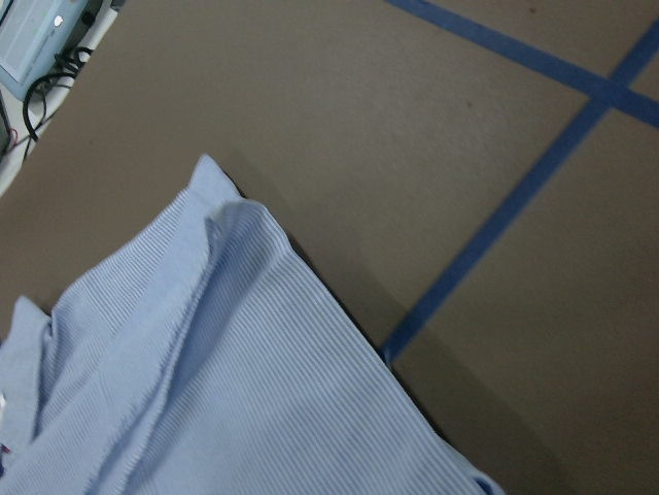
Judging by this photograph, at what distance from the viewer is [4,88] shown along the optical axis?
75.6 cm

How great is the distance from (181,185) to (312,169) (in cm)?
10.9

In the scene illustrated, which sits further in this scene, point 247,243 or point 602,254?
point 247,243

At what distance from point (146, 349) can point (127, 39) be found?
27.8cm

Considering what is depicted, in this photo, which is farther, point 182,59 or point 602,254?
point 182,59

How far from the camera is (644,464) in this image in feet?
0.573

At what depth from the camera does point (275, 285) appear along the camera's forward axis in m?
0.269

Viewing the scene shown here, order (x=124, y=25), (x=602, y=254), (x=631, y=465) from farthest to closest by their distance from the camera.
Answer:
(x=124, y=25)
(x=602, y=254)
(x=631, y=465)

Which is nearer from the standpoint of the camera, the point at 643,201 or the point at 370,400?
the point at 643,201

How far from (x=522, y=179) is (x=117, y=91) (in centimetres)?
34.4

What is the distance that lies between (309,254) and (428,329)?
0.082 metres

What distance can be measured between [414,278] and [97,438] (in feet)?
0.779

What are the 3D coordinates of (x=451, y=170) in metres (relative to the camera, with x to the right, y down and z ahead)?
(0.061, -0.038, 0.240)

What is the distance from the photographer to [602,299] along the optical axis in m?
0.193

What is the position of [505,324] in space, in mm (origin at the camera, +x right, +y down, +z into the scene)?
(77, 34, 210)

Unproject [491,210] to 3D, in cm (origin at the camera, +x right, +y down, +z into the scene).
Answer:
(7.6, -1.7, 22.5)

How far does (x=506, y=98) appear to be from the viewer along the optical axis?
234mm

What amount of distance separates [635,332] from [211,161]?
0.254 metres

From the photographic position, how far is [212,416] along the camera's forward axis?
27.4cm

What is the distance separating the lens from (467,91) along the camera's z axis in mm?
245

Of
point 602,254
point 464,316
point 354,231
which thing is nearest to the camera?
point 602,254

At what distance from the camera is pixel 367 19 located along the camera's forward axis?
11.41 inches

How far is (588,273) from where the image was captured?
0.651 feet
